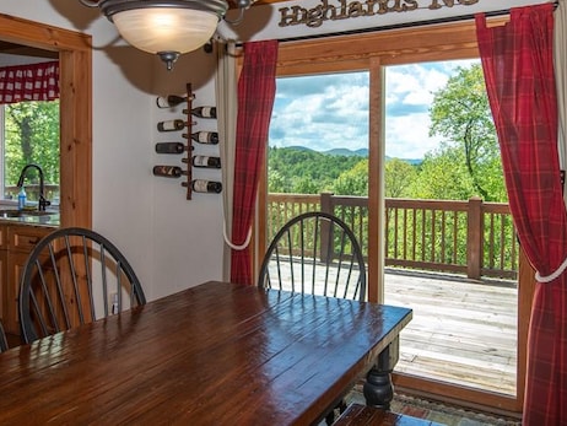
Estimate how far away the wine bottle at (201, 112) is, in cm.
357.4
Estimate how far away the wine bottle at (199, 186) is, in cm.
356.5
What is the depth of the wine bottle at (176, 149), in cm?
366.4
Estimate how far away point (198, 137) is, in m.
3.559
